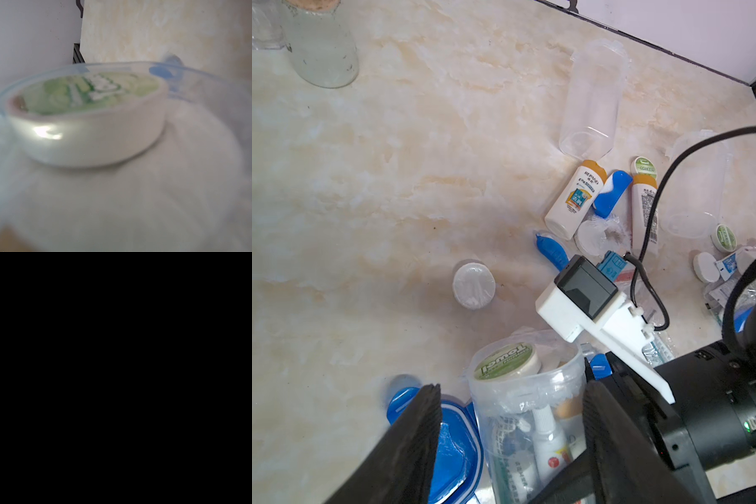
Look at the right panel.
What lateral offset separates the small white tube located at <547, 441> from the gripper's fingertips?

Right: 22 mm

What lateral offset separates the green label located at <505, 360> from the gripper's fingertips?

Left: 2 mm

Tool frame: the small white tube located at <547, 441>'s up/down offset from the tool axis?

Down: 77 mm

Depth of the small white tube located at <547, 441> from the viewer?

158 mm

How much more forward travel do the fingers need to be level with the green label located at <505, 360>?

66 mm

